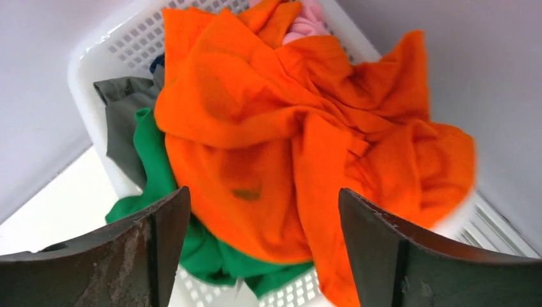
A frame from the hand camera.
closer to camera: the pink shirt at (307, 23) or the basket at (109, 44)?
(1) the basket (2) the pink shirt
2
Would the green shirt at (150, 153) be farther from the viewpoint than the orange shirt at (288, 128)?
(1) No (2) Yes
2
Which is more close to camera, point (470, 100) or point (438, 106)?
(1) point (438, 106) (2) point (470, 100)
2
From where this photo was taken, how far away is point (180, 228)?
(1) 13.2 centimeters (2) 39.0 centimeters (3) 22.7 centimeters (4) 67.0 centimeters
1
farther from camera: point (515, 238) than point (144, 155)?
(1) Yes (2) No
1
